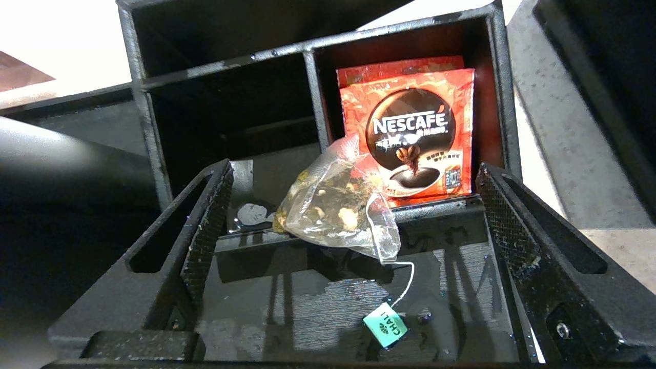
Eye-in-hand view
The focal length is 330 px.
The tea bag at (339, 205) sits 13.3 centimetres from the camera.
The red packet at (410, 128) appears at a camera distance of 16.6 centimetres.
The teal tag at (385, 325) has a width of 1.9 centimetres.
